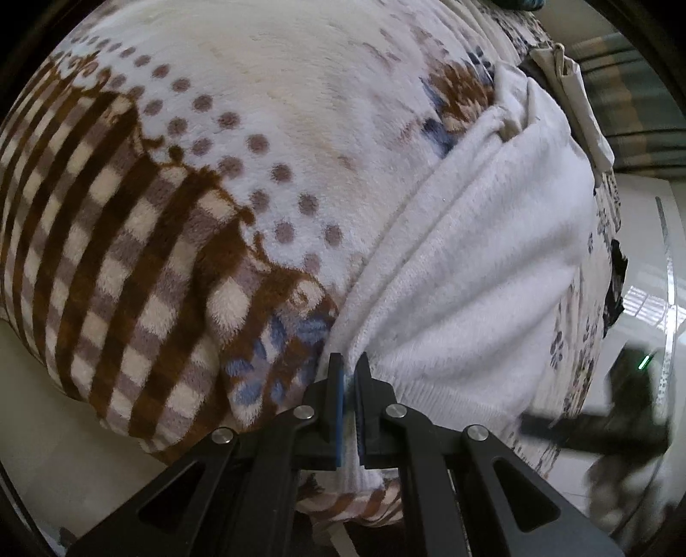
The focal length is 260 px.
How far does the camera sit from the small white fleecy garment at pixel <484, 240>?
Approx. 15.8 centimeters.
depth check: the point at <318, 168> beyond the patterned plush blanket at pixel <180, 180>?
Yes.
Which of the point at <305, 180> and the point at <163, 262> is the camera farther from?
The point at <305, 180>.
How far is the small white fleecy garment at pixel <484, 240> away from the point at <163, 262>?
Approx. 19.2 centimeters.
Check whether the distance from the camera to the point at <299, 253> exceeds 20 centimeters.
No.
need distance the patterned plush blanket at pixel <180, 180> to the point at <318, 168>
Approx. 7.5 centimeters.
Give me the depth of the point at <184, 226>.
Approx. 10.6 centimeters.
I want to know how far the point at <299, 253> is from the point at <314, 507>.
Approx. 16.9 centimeters.
